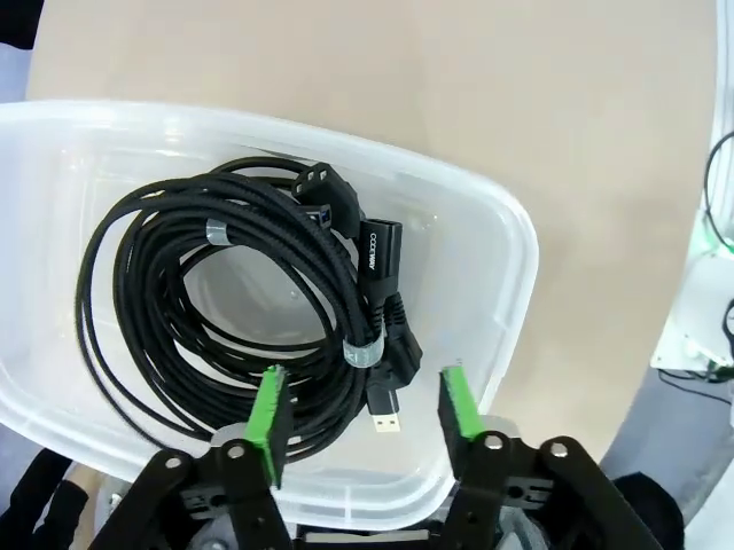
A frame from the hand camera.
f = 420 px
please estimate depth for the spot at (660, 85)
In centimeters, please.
25.8 cm from the camera.
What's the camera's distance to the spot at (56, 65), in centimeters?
About 23.3 cm from the camera.
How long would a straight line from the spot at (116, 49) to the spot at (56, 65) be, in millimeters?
The distance is about 61 mm.
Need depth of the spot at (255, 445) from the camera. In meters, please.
About 0.104 m from the camera.
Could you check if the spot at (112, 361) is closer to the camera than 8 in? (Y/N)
N
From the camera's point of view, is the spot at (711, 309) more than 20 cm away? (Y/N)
Y
